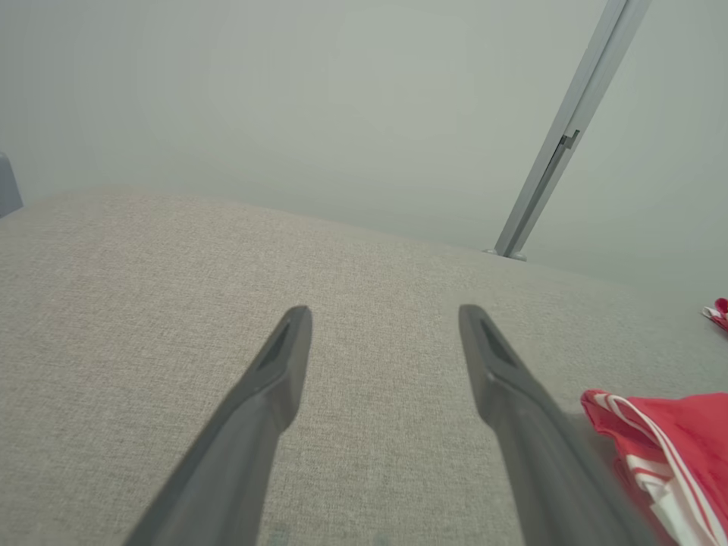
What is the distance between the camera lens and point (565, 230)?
745 mm

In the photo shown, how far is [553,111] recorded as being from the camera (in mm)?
633

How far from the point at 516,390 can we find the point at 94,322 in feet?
0.862

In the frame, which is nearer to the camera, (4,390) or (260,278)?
(4,390)

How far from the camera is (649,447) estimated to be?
0.192 metres

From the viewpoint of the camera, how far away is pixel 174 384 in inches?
8.37

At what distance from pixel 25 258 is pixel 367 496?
0.301 m

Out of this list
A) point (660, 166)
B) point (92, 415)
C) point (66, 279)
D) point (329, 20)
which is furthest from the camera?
point (660, 166)

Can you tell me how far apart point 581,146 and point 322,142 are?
0.472 meters

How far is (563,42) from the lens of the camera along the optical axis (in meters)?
0.580

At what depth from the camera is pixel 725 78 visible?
591 mm

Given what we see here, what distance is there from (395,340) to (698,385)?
279 millimetres

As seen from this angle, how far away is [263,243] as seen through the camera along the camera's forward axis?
0.364m

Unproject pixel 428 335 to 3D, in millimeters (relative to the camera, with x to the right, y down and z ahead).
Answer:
(50, 48, 285)

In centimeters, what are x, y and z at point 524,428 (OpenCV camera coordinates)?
(2.9, 2.9, 6.5)

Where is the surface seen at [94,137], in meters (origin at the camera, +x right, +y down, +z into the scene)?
(-0.436, -0.220, 0.632)

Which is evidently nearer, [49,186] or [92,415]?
[92,415]

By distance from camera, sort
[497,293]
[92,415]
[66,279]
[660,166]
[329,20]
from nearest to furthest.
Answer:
[92,415] < [66,279] < [497,293] < [329,20] < [660,166]

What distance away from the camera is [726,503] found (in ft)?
0.559

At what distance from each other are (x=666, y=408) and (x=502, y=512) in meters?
0.134

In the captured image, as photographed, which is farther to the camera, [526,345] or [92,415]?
[526,345]

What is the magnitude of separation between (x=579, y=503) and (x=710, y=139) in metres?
0.913

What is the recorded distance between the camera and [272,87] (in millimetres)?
603
